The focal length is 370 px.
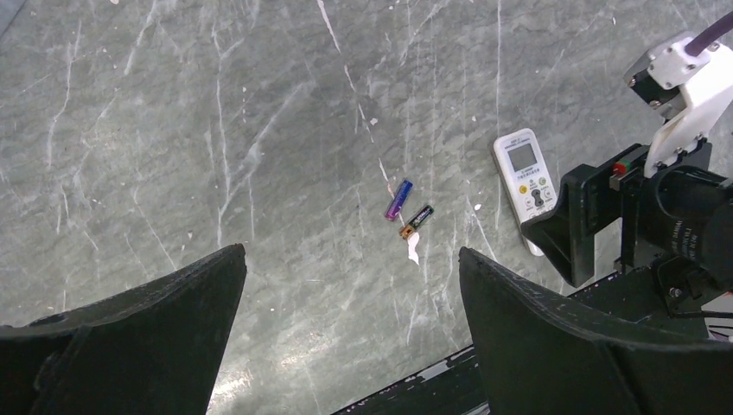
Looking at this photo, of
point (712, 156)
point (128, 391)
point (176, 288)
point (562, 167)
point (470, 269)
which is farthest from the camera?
point (712, 156)

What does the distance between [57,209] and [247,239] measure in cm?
16.0

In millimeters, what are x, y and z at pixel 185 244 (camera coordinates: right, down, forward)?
(-164, 31, 337)

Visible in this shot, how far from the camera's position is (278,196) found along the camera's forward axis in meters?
0.36

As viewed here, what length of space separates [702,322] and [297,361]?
49.2 cm

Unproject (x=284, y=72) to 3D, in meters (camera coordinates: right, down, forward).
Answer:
(-0.078, -0.133, 0.360)

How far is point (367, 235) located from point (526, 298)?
284mm

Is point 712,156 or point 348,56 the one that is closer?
point 348,56

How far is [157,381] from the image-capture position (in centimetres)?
8.7

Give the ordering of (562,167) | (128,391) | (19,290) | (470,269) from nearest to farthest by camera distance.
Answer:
(128,391) < (470,269) < (19,290) < (562,167)

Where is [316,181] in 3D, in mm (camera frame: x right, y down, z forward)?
(-47, -27, 364)

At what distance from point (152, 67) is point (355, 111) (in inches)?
7.48

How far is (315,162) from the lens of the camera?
1.194 ft

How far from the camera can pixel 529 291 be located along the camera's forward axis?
0.315 feet

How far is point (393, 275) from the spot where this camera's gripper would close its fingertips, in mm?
236

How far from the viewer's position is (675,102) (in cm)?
21.6

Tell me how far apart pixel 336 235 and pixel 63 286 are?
0.785 ft

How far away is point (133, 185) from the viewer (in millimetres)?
329

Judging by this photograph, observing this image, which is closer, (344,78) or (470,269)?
(470,269)

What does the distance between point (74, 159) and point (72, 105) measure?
0.05m

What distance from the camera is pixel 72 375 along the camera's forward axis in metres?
0.06

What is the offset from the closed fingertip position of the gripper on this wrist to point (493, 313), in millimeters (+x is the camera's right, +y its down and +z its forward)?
(43, 13, -41)

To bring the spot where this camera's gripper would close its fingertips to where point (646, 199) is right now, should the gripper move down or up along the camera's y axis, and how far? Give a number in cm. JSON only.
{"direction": "up", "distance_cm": 2.4}

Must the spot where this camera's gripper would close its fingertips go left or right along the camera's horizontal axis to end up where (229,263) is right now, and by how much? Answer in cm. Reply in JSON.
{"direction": "left", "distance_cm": 4.2}

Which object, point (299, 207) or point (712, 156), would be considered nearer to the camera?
point (299, 207)

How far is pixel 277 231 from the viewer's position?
35.5 cm

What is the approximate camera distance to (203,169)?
342 millimetres
